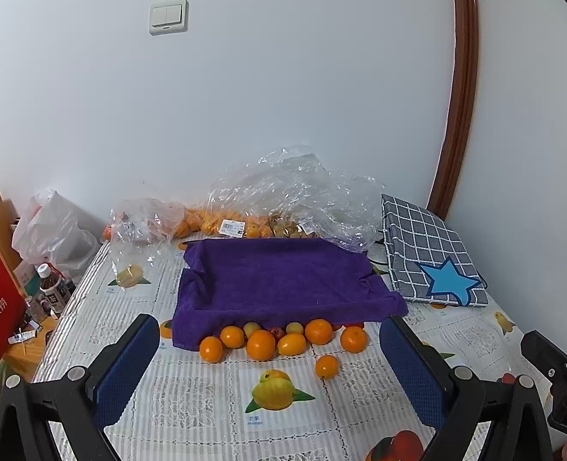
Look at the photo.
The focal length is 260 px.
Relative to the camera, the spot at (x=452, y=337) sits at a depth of 377 mm.
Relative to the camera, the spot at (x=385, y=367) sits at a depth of 329 mm.
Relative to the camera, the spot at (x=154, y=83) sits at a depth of 499 mm.
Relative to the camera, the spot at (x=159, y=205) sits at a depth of 524 mm.
